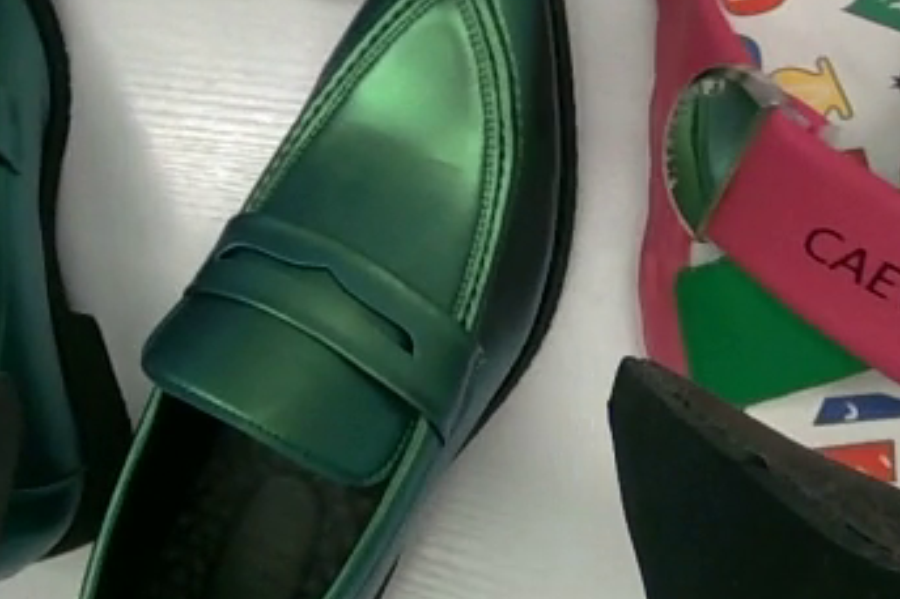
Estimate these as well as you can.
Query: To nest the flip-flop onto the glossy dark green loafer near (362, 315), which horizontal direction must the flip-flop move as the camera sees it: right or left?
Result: left
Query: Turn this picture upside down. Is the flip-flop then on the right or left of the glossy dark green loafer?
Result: left
